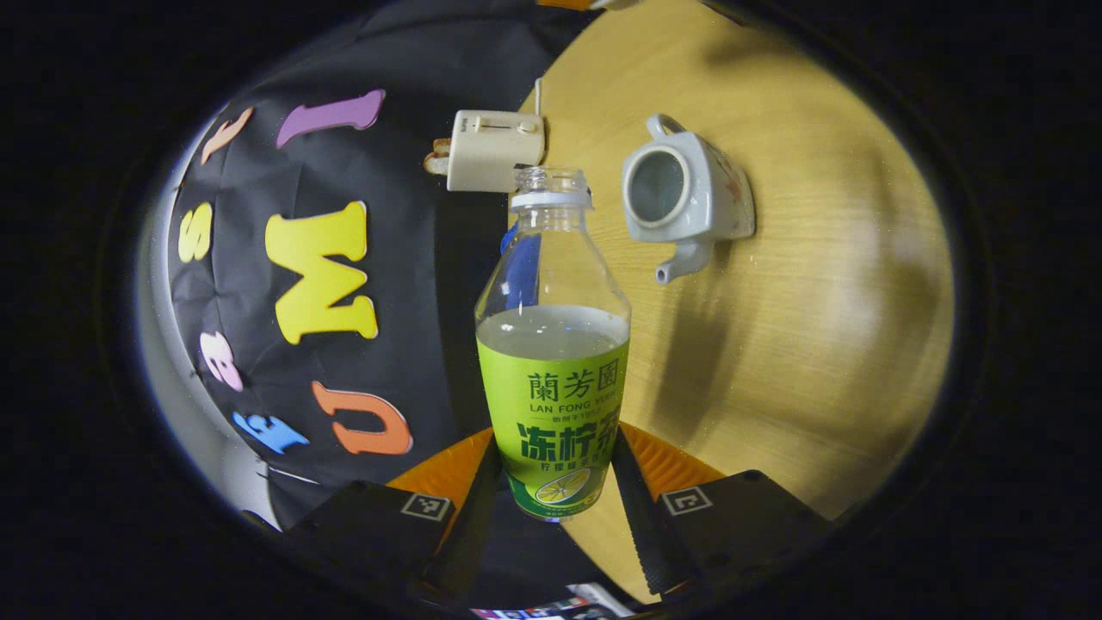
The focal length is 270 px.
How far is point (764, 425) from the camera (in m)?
0.13
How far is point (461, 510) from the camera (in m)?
0.06
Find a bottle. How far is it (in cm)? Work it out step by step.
Pixel: (553, 311)
Opposite edges: (477, 344), (628, 344)
Size in the image = 628 - 477 = 151 px
Actual size ≈ 4.9 cm
Distance = focal length · actual size / size in the image = 270 · 4.9 / 151 = 8.8 cm
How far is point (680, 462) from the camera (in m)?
0.09
